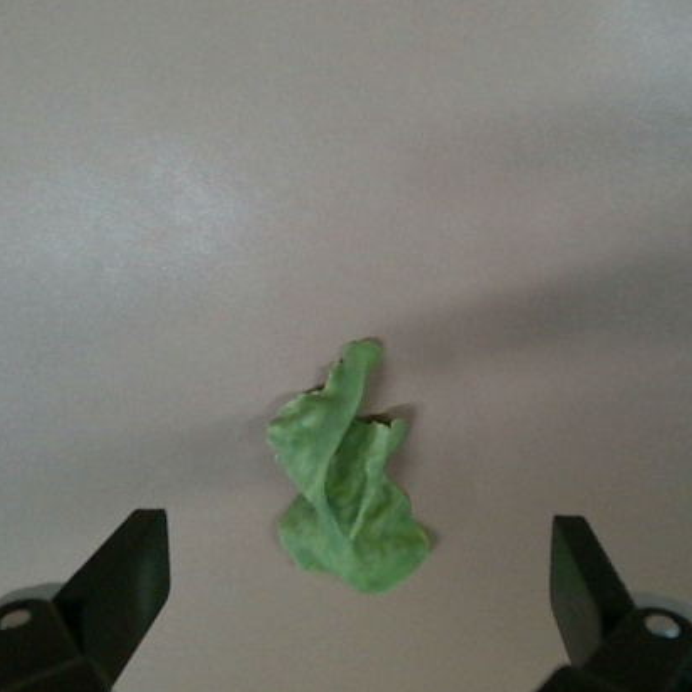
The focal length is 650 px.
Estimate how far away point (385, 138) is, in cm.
30.0
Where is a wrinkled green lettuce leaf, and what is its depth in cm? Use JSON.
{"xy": [350, 528], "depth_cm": 29.5}
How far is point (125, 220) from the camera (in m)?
0.307
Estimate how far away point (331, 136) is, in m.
0.300
